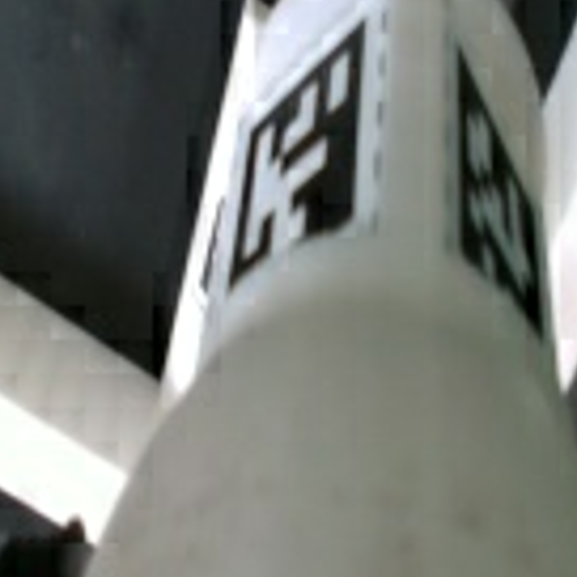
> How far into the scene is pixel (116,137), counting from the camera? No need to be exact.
21cm
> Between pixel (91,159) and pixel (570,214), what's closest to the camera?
Pixel (570,214)
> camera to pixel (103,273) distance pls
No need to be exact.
23cm
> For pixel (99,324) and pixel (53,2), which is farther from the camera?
Pixel (99,324)
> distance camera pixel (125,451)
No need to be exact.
22cm
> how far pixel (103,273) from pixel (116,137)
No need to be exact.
3cm
